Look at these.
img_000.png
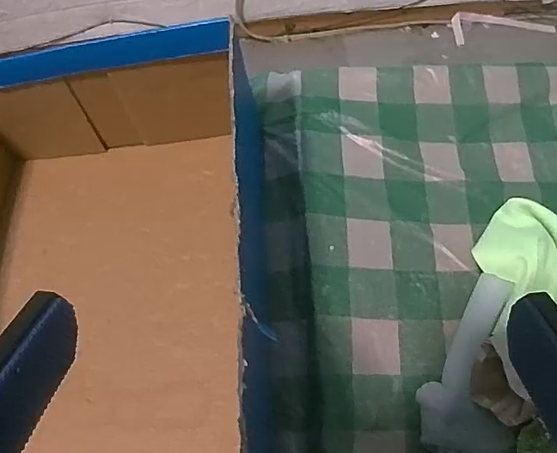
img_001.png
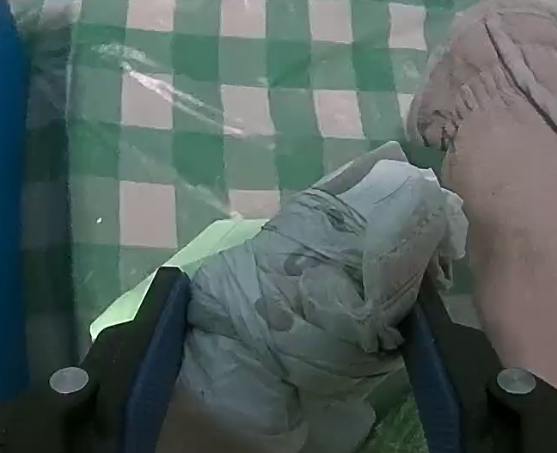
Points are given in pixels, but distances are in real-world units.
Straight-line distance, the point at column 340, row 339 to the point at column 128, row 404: 46 mm.
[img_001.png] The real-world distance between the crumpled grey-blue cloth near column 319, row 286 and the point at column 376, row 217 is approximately 20 mm.
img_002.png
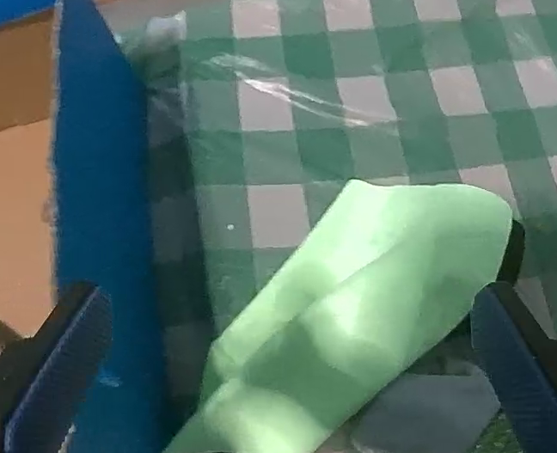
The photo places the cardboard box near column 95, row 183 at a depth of 206 mm.
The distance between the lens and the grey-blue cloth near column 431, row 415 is 205 mm.
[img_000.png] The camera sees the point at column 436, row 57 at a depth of 917 mm.
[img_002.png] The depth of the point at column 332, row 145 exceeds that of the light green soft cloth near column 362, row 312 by 73 mm.
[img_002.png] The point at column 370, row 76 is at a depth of 305 mm.
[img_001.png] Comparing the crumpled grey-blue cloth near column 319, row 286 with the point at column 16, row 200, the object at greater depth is the point at column 16, row 200.
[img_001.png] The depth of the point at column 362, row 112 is 328 mm.
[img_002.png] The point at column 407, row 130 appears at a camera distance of 293 mm.
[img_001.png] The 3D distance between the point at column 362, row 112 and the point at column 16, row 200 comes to 214 mm.
